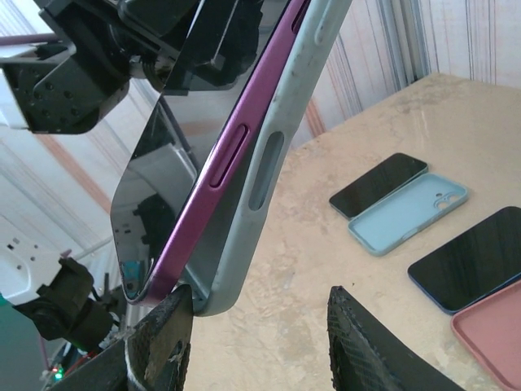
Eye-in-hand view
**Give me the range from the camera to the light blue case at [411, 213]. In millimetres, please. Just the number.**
427

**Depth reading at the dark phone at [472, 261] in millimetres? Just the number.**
339

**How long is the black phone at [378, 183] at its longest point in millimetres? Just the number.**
147

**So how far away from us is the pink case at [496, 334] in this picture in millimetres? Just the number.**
284

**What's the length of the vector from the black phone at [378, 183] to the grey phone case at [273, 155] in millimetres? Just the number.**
439

